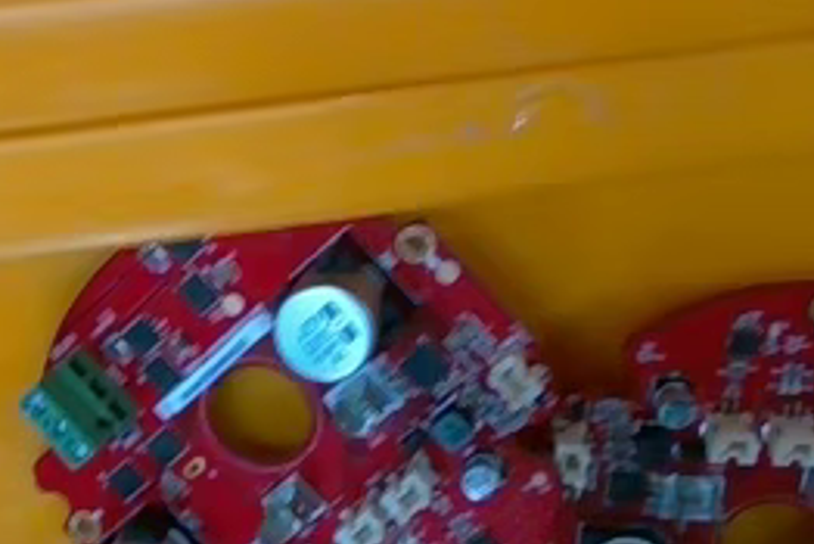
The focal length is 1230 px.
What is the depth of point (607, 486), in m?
0.218
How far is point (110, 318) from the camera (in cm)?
21.2
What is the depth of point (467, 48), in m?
0.142
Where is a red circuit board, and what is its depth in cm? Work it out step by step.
Pixel: (448, 374)
Edge pixels: (43, 485), (539, 425)
Size in the image = √((539 − 43)² + (485 − 425)²) = 500 px
True size ≈ 9.1 cm
Depth = focal length × true size / size in the image = 1230 × 9.1 / 500 = 22.4 cm
